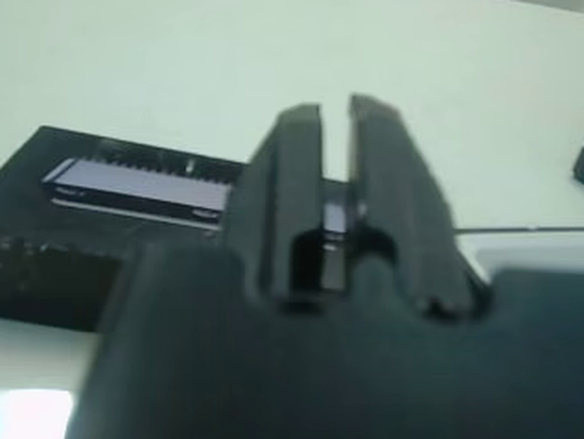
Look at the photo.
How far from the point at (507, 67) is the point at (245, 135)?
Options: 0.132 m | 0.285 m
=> 0.285 m
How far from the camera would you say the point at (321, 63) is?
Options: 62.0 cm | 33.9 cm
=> 33.9 cm
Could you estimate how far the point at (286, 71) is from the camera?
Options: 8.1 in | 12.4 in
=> 12.4 in
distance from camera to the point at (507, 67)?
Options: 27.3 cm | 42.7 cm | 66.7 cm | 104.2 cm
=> 42.7 cm
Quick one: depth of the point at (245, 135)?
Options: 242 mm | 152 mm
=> 242 mm
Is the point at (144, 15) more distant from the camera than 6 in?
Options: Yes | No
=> Yes
